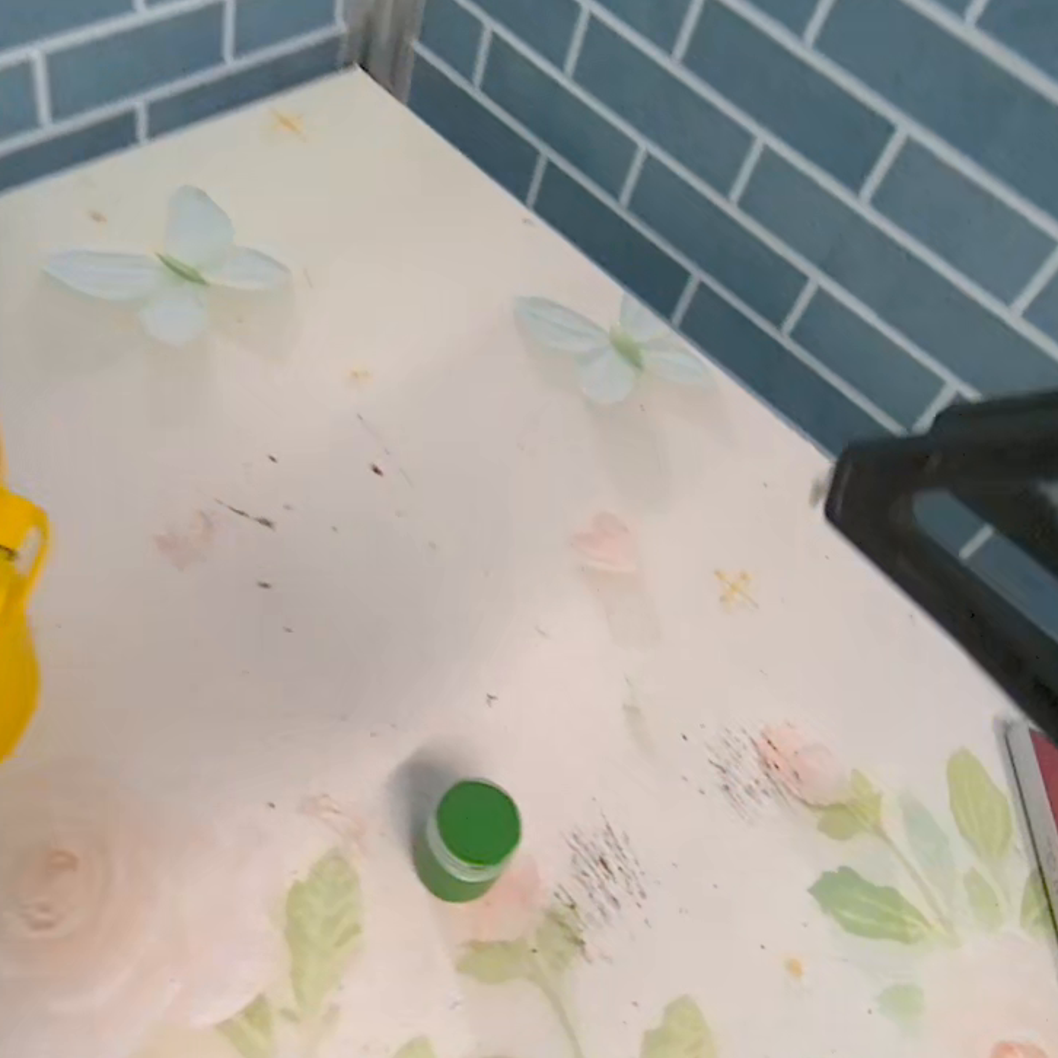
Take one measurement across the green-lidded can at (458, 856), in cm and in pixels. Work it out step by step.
True size ≈ 4.2 cm
Endpoints: (434, 893), (501, 790)
Size in the image = √((501 − 434)² + (893 − 790)²) = 123 px
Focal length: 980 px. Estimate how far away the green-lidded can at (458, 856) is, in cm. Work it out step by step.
Distance = focal length × true size / size in the image = 980 × 4.2 / 123 = 33.5 cm
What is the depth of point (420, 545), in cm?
44.3
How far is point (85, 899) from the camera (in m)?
0.34
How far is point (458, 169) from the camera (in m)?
0.59
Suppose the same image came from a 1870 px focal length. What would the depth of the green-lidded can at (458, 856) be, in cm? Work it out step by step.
Distance = focal length × true size / size in the image = 1870 × 4.2 / 123 = 63.9 cm
